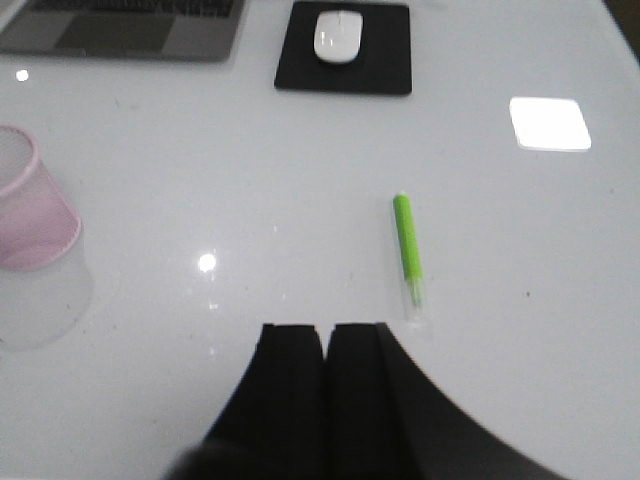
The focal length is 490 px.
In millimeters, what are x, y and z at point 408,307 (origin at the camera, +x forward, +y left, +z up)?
(413, -77, -66)

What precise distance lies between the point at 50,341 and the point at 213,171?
0.212 meters

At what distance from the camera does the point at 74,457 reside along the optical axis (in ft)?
1.134

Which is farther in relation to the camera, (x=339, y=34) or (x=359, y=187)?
(x=339, y=34)

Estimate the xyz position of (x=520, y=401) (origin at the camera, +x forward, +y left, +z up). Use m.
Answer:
(0.367, -0.151, -0.128)

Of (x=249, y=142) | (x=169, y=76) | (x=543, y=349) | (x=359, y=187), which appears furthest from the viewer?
(x=169, y=76)

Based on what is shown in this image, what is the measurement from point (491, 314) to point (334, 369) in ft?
1.123

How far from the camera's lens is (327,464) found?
0.078 meters

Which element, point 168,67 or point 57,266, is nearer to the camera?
point 57,266

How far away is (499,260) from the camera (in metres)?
0.442

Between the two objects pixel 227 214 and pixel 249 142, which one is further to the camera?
pixel 249 142

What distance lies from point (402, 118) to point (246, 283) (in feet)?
0.861

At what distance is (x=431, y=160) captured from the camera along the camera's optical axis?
51.3 centimetres

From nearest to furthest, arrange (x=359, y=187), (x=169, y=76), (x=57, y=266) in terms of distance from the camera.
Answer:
(x=57, y=266) → (x=359, y=187) → (x=169, y=76)

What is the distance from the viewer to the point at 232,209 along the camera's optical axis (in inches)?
18.67

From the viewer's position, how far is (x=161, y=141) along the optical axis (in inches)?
20.76

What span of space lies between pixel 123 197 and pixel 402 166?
0.280m

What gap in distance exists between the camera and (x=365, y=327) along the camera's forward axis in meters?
0.115

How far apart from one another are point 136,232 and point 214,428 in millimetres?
406

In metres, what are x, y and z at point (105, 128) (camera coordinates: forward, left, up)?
(0.538, 0.229, 0.108)

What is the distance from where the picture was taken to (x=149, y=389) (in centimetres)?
37.3

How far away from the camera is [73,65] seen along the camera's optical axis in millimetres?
604

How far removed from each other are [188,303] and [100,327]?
7.1 centimetres
